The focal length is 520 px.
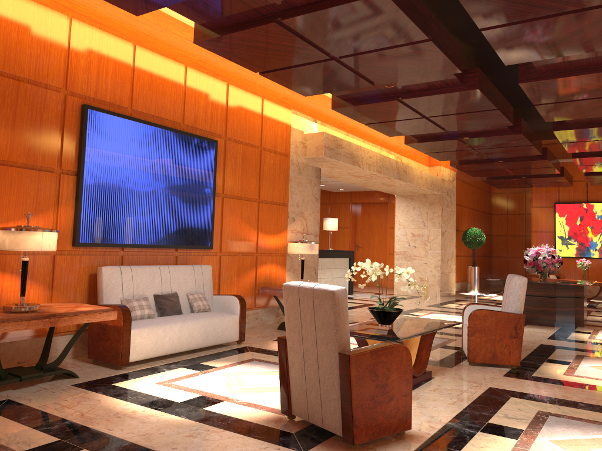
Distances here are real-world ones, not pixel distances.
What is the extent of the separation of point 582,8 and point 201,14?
3395mm

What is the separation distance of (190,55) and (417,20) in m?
3.11

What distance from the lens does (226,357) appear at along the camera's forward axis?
5547 mm

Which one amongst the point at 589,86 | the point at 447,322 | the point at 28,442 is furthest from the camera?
the point at 589,86

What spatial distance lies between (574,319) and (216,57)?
725 centimetres

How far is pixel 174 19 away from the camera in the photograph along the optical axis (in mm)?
6477

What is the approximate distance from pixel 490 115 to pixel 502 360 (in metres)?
3.97

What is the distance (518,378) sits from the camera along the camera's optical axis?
5.02 meters

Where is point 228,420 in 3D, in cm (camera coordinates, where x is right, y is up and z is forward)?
(-49, -147, 355)

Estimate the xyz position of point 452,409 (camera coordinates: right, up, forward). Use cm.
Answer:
(116, -156, 398)

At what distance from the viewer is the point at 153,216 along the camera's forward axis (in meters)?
6.03

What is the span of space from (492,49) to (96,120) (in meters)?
5.57

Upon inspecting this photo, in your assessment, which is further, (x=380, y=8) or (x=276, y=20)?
(x=276, y=20)

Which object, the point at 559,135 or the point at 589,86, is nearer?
the point at 589,86

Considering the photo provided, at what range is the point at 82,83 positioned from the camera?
5357 millimetres

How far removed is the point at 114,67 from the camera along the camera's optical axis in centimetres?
569

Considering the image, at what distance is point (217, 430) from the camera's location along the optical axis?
3.35m

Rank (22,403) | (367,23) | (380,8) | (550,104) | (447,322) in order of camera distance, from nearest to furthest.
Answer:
(22,403) → (380,8) → (367,23) → (447,322) → (550,104)

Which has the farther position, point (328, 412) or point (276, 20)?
point (276, 20)

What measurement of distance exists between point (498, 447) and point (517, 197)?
17.6 metres

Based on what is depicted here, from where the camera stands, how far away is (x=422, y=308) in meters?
11.0

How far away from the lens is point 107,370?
4807 mm

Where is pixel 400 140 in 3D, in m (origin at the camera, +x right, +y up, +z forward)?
(2.39, 1.55, 12.51)
